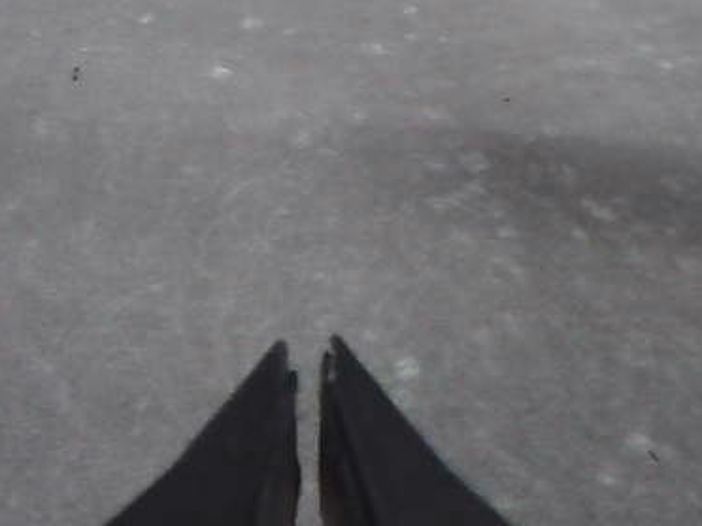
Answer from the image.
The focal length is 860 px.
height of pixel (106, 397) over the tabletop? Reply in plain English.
Relative to the tabletop, the height of pixel (106, 397) is 0.0 centimeters.
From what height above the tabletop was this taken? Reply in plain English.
The camera is 21.1 centimeters above the tabletop.
